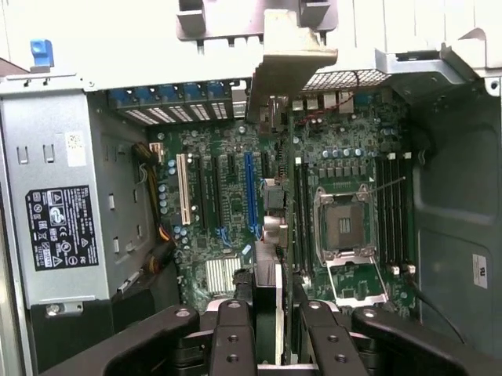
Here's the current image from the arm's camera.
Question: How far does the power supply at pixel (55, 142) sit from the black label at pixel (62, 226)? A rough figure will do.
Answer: 7 cm

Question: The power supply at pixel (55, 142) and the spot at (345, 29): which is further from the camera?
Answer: The spot at (345, 29)

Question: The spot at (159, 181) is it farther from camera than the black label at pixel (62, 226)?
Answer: Yes

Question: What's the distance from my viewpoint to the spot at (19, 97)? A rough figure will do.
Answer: 23 cm

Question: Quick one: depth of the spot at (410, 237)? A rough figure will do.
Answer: 40 cm

